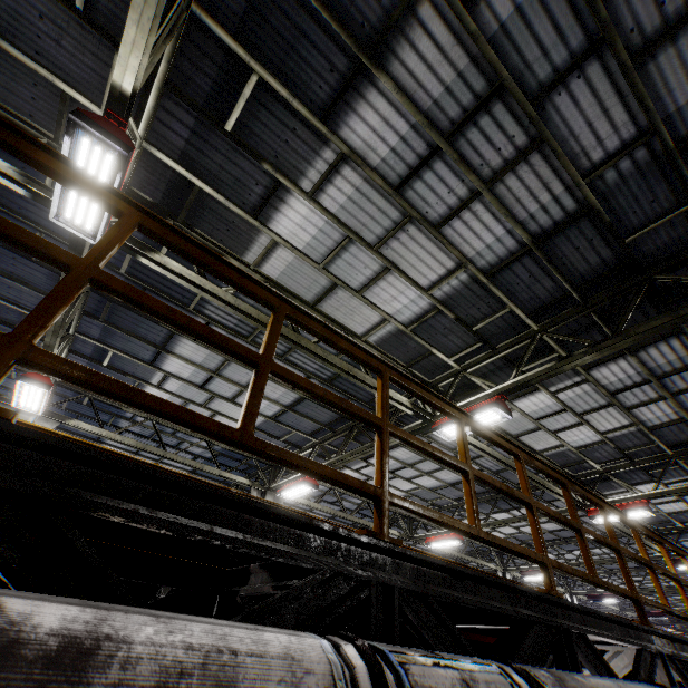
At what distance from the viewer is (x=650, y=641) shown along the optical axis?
3.74m

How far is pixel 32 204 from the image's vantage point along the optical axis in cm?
625

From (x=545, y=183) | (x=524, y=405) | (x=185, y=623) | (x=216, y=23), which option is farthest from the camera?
(x=524, y=405)

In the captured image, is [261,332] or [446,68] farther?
[261,332]

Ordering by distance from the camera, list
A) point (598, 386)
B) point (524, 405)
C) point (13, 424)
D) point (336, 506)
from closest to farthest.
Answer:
point (13, 424) < point (598, 386) < point (524, 405) < point (336, 506)

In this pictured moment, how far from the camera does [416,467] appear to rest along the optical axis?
13.1 meters

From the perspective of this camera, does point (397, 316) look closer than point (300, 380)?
No

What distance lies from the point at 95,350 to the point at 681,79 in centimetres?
1210

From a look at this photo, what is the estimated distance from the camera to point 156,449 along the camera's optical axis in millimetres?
11224

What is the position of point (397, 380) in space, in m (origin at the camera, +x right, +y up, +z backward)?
(0.44, -0.31, -2.95)

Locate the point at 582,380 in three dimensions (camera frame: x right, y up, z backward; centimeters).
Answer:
(571, -88, -855)

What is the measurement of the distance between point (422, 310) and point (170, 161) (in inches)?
201

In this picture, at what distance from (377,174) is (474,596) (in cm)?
518

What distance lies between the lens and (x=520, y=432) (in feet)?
34.8

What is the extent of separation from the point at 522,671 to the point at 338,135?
5.68 metres

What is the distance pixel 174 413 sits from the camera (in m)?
1.63

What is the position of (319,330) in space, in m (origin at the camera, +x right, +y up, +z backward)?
(-0.18, 0.10, -2.59)

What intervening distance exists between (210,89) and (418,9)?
8.94 feet

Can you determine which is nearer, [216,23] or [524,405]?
[216,23]

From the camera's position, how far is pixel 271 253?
21.7 feet

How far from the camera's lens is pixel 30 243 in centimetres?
159

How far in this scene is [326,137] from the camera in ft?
16.7

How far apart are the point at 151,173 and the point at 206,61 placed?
1.93 meters
